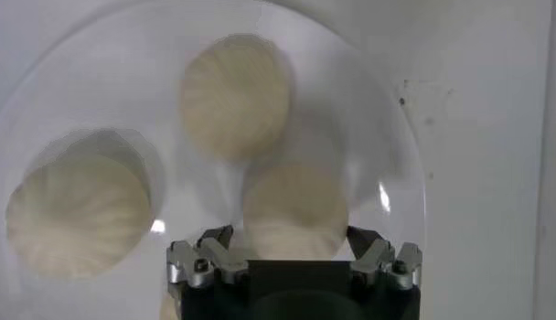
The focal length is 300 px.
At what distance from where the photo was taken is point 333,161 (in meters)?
0.246

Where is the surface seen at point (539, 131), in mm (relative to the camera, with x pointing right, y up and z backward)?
(246, 27, -280)

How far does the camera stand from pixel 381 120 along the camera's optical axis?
245 mm

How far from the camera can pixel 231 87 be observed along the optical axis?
0.719 ft

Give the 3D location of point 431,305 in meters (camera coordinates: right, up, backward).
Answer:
(0.136, -0.130, -0.265)

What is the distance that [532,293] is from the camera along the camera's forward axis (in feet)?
0.921

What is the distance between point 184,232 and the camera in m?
0.228

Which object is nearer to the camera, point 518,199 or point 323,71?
point 323,71

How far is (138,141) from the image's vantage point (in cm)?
21.9

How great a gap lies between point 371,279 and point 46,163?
22.0 centimetres

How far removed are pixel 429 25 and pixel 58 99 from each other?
29.6cm

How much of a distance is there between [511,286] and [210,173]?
29.4 centimetres

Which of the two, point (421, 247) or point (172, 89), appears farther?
point (421, 247)

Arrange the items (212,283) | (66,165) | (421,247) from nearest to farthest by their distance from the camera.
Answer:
(212,283) < (66,165) < (421,247)

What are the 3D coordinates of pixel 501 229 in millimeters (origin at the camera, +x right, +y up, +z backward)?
(206, -64, -275)

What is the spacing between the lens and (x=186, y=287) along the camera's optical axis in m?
0.143

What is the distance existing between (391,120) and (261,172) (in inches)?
4.52

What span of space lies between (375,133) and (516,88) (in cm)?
14.9

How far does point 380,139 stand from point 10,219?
0.268 meters

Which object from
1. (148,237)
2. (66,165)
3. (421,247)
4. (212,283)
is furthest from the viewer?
(421,247)

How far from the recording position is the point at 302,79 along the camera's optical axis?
236mm

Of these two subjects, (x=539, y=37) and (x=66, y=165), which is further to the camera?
(x=539, y=37)

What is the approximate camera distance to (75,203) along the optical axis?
190 millimetres
